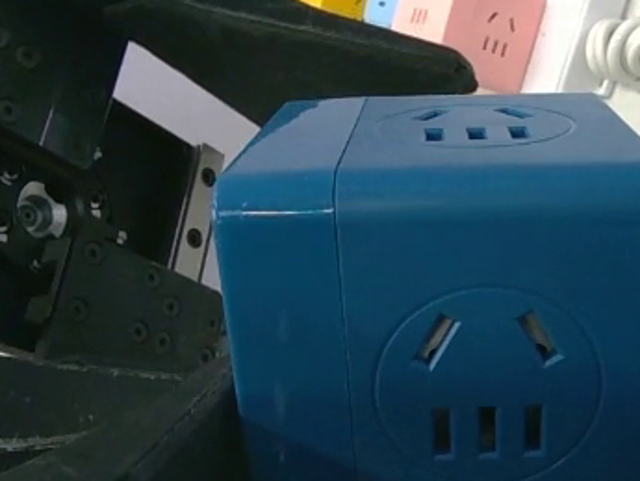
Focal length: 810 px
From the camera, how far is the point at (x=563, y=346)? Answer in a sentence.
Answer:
It's 10.2 cm away.
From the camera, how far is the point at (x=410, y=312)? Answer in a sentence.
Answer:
It's 10.4 cm away.
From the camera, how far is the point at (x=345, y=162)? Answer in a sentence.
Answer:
It's 10.7 cm away.
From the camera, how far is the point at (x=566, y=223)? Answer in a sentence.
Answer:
It's 9.8 cm away.
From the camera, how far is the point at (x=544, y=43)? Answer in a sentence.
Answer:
It's 43.4 cm away.
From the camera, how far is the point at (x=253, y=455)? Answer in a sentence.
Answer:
It's 11.3 cm away.
